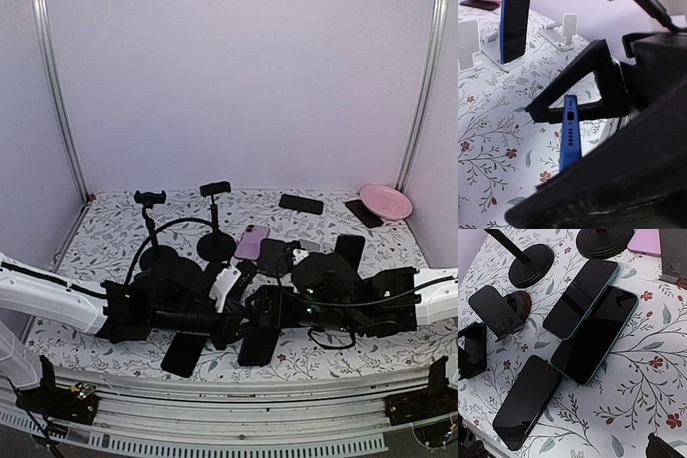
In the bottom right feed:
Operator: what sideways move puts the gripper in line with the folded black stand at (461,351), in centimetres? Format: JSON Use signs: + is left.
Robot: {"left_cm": 18.8}
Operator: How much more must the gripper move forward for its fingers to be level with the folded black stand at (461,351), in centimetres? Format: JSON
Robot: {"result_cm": 24.7}
